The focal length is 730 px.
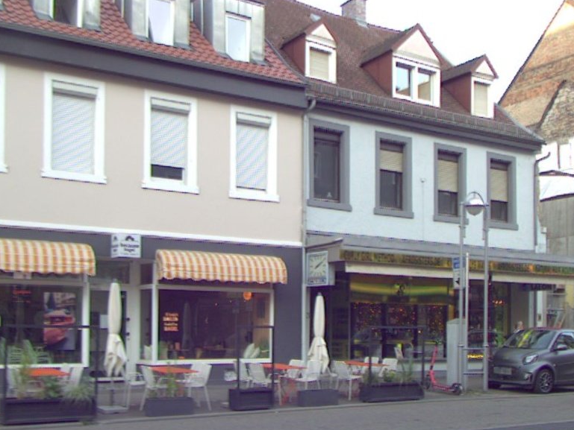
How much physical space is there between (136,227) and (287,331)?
4.83 meters

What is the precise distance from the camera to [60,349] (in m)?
15.8

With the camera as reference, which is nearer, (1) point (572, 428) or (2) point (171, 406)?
(1) point (572, 428)

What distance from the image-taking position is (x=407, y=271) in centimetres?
1945

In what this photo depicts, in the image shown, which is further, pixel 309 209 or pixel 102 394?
pixel 309 209

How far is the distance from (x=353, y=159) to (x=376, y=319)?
4.35 m

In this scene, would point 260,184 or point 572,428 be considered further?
point 260,184

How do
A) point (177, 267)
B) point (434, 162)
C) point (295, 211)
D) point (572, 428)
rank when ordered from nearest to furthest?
point (572, 428) → point (177, 267) → point (295, 211) → point (434, 162)

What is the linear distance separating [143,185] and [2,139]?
3.27 metres

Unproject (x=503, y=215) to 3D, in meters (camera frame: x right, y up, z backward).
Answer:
(6.90, -0.08, -24.30)

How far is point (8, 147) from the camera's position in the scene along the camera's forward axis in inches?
610

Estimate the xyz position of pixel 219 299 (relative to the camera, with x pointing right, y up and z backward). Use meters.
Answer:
(-2.07, -2.47, -22.02)

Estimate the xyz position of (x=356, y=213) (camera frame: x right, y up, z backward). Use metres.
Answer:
(1.89, 0.01, -20.62)

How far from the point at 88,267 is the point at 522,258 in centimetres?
1274

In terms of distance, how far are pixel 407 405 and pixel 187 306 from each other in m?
11.7

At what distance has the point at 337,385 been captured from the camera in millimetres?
17043

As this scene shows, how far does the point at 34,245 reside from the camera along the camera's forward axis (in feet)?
49.6

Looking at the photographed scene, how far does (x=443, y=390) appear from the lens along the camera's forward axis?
1630 cm

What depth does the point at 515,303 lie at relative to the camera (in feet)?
80.2

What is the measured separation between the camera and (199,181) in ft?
59.0

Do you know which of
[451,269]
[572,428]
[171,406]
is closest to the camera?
[572,428]

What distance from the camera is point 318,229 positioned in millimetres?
19835

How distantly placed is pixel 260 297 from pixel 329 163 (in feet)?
17.3
